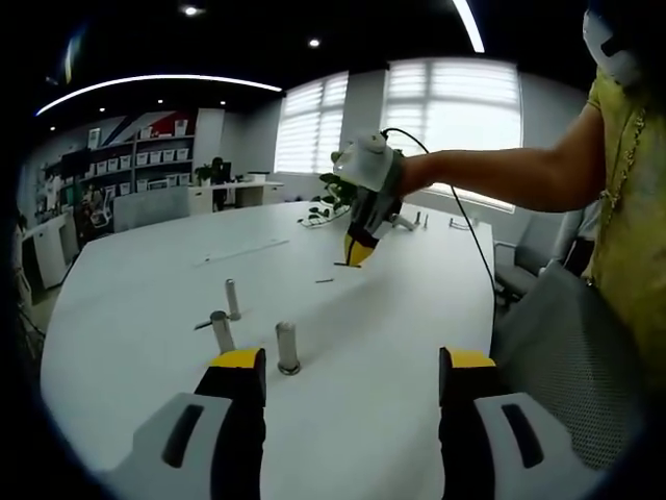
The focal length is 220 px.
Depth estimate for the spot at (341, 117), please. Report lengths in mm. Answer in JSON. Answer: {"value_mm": 2912}
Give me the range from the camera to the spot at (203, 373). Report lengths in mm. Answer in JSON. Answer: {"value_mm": 185}
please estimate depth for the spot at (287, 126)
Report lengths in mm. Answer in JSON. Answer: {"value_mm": 3696}
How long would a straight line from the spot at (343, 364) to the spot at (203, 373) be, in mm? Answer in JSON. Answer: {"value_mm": 172}
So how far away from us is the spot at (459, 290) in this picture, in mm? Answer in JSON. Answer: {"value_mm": 449}
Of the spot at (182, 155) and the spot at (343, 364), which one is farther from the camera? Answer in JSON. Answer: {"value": "spot at (182, 155)"}
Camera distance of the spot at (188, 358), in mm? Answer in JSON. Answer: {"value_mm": 196}
